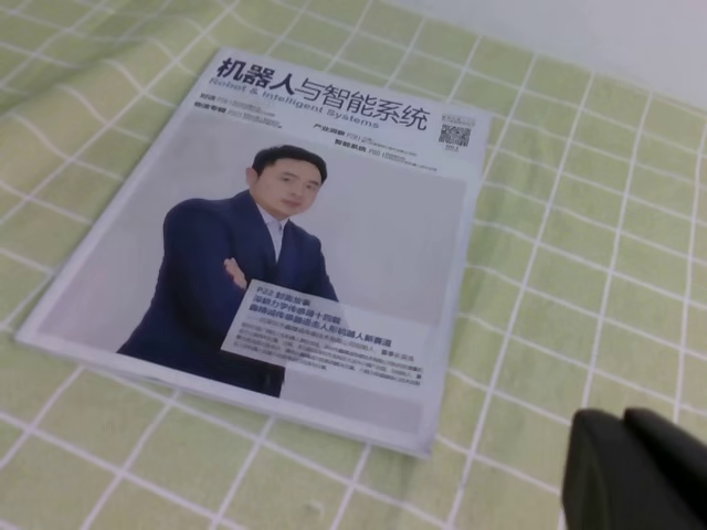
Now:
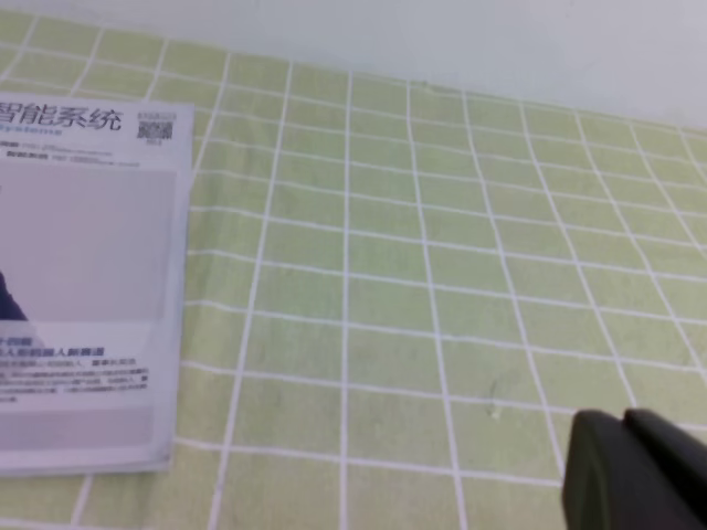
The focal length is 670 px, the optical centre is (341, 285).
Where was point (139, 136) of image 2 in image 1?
[440, 139]
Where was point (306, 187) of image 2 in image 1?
[581, 216]
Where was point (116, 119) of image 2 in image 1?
[423, 119]
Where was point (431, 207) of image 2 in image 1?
[700, 262]
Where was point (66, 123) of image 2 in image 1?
[383, 116]
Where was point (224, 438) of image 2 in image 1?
[471, 445]
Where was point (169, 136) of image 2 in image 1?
[466, 143]
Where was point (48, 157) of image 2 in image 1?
[365, 150]
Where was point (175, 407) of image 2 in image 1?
[437, 407]
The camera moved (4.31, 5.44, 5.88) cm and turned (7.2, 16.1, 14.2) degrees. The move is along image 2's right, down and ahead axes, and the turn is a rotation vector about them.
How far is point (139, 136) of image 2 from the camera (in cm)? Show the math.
Match in image 1: (440, 139)
Lens distortion: small
With the camera's turn undone = (440, 139) rotated by (-7.2, -16.1, -14.2) degrees = (224, 228)
Parallax in y = 228 - 136 = 92 px
Pixels from centre = 228 - 285 = -57 px
Depth = (focal length * move down - pixels from centre * move ahead) / parallax = (670 * 5.44 - (-57) * 5.88) / 92 = (3644.8 - (-335.16)) / 92 = 3979.96 / 92 = 43.3 cm
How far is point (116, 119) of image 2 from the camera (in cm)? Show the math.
Match in image 1: (423, 119)
Lens distortion: small
With the camera's turn undone = (423, 119) rotated by (-7.2, -16.1, -14.2) degrees = (203, 213)
Parallax in y = 213 - 119 = 94 px
Pixels from centre = 213 - 285 = -72 px
Depth = (focal length * move down - pixels from centre * move ahead) / parallax = (670 * 5.44 - (-72) * 5.88) / 94 = (3644.8 - (-423.36)) / 94 = 4068.16 / 94 = 43.3 cm
